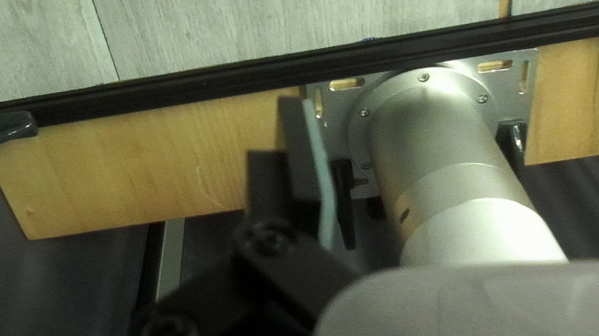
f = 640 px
The surface at (181, 243) and the surface at (476, 67): which is further from the camera?
Answer:
surface at (181, 243)
Quick one: depth of the surface at (76, 6) (centimetres)? Round it. Number only.
Answer:
47
I need the actual distance from the surface at (46, 54) to the surface at (5, 76), not the on-screen one. Report lengths in centimetres. Round it. Number only.
Answer:
4
